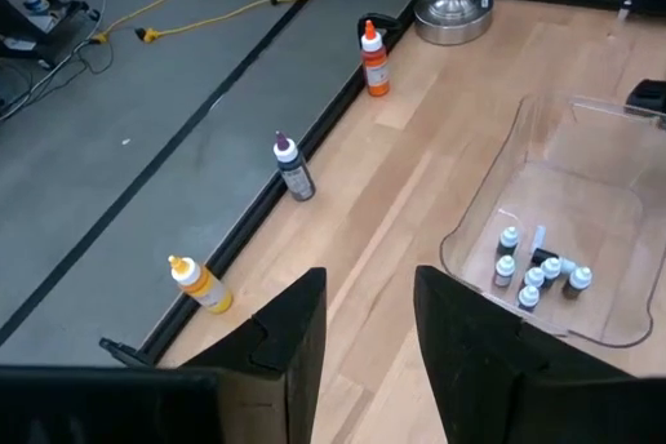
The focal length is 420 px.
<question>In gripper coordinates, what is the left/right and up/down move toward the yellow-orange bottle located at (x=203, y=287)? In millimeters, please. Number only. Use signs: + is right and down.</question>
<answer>(-144, 177)</answer>
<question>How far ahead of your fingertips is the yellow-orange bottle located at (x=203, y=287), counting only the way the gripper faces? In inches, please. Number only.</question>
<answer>12.2</answer>
